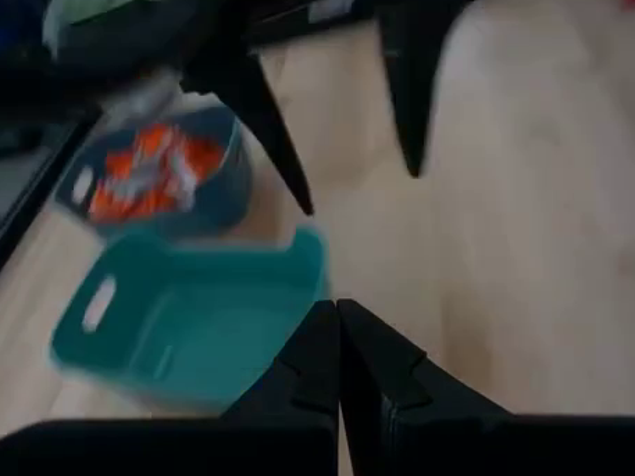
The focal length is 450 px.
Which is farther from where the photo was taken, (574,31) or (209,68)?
(574,31)

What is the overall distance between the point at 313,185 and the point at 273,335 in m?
0.135

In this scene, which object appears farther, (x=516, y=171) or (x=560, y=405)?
(x=516, y=171)

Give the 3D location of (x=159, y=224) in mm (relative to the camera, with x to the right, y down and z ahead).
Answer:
(-122, -11, 338)

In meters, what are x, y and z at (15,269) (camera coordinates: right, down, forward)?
(-0.278, 0.029, 0.395)

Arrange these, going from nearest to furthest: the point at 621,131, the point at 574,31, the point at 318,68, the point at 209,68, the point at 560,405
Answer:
the point at 209,68 < the point at 560,405 < the point at 621,131 < the point at 574,31 < the point at 318,68

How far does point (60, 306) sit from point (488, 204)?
0.331 meters

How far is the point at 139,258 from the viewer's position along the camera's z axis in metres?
0.300

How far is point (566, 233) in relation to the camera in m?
0.275

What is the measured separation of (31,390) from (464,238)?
31.3 cm

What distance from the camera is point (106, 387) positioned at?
0.285m

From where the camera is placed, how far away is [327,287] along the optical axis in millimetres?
287

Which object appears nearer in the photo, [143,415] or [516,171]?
[143,415]

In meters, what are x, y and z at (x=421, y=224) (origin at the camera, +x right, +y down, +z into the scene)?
(0.070, -0.009, 0.308)

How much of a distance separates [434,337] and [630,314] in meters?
0.096

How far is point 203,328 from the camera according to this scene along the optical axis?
297 mm

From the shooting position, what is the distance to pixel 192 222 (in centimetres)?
34.0

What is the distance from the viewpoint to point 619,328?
0.232 m

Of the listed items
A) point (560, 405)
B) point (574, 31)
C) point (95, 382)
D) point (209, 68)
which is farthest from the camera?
point (574, 31)

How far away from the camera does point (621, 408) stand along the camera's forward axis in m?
0.209

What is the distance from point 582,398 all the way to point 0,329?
405 mm

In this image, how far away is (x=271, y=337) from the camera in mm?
278

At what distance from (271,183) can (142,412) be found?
20.1 centimetres
